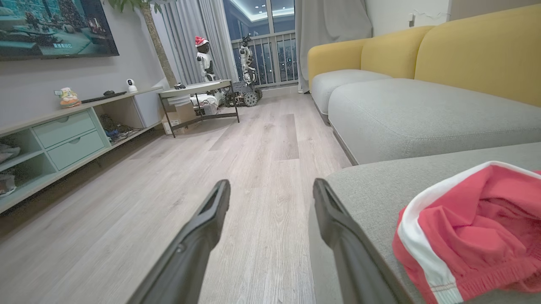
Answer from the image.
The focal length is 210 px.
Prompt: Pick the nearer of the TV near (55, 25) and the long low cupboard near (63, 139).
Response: long low cupboard

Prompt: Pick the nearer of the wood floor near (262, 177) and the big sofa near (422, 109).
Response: big sofa

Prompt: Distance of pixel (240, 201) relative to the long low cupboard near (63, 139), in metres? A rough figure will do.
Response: 1.23

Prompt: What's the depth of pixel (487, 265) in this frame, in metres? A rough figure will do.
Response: 0.17

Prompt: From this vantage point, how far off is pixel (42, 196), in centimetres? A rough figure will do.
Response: 139

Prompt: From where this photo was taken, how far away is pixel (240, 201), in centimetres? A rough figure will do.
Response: 99

